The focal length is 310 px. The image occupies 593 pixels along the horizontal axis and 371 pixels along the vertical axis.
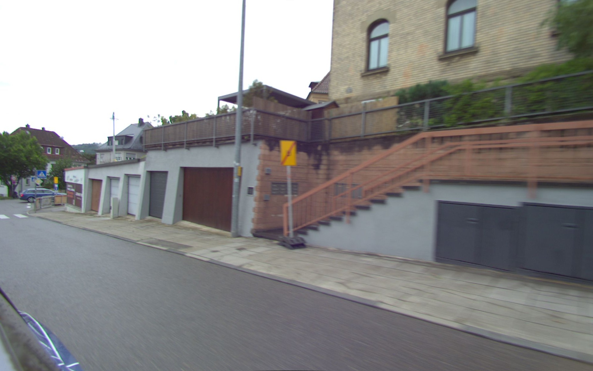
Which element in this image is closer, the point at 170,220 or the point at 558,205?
the point at 558,205

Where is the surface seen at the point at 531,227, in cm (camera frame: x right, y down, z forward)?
(377, 66, 485)

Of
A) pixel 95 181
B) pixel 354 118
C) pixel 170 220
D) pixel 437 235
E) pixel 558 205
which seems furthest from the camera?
pixel 95 181

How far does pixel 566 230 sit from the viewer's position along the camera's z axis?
4.58 m

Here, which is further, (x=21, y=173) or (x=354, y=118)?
(x=21, y=173)

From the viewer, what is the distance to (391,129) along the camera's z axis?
375 inches

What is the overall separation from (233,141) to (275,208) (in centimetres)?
264

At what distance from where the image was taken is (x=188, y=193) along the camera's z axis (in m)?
12.9

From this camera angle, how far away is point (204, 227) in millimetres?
11939

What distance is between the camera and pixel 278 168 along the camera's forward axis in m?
9.92

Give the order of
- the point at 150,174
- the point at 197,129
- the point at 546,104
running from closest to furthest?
1. the point at 546,104
2. the point at 197,129
3. the point at 150,174

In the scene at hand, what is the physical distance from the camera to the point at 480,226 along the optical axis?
532 centimetres

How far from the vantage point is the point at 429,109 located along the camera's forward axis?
8885 mm

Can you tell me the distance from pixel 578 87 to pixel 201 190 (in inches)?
454

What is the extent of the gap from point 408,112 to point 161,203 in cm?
1157

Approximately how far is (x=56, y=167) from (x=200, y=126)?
191ft

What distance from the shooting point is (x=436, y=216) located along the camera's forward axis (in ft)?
19.1

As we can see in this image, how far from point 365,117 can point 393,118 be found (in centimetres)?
96

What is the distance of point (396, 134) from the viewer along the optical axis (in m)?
9.15

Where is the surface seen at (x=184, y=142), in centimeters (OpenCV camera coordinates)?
(-445, -166, 1272)

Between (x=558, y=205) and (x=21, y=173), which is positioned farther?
(x=21, y=173)

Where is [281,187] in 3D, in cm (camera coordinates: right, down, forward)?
(-35, 9, 1002)

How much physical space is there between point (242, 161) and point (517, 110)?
24.8ft
